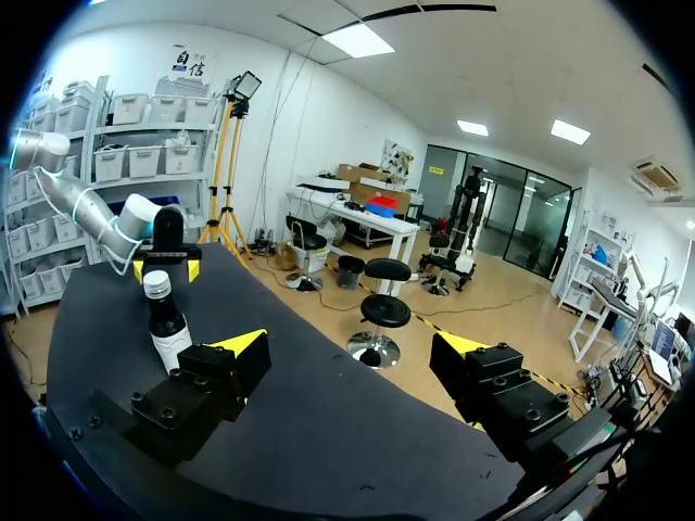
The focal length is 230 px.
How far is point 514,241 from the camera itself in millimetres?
4245

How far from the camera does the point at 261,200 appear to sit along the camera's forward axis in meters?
2.481

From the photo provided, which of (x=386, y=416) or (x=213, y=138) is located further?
(x=213, y=138)

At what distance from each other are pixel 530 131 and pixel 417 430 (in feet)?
14.121

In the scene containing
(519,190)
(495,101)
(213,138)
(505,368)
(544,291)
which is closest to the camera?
(505,368)

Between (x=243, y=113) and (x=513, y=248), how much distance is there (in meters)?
5.437

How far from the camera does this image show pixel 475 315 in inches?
85.25

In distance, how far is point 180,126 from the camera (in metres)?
1.135

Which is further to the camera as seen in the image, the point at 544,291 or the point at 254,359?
the point at 544,291

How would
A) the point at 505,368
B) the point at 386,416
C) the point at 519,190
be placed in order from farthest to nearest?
the point at 519,190, the point at 386,416, the point at 505,368

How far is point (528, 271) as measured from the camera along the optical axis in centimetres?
407.6

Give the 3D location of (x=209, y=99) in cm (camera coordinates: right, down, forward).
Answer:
(-116.0, -128.6, 121.6)

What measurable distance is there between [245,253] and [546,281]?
227.54 inches

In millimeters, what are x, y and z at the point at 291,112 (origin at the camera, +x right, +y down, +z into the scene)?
(-744, -1766, 2262)

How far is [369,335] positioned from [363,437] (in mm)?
1333

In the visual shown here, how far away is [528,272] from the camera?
4.032m

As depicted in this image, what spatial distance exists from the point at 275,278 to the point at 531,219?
16.780 feet

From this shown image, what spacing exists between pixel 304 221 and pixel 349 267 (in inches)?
25.95

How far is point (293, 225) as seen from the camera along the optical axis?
70.69 inches

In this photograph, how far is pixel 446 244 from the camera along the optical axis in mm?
2679

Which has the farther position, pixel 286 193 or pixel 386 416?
pixel 286 193

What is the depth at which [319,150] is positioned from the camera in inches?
111.28

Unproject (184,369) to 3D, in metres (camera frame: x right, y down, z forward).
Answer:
(-0.065, 0.042, 0.062)
